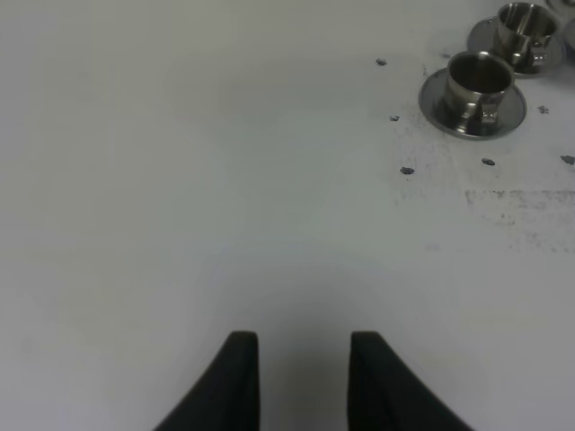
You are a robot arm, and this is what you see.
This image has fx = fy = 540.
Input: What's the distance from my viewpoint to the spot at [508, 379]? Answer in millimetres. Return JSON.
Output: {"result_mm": 362}
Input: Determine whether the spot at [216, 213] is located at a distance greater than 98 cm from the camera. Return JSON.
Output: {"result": false}
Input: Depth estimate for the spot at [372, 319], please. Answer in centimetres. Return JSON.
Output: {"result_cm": 38.6}
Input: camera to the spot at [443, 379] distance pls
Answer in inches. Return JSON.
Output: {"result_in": 14.2}
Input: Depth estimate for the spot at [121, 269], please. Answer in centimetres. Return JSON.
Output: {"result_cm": 40.6}
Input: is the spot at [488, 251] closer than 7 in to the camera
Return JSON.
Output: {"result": false}
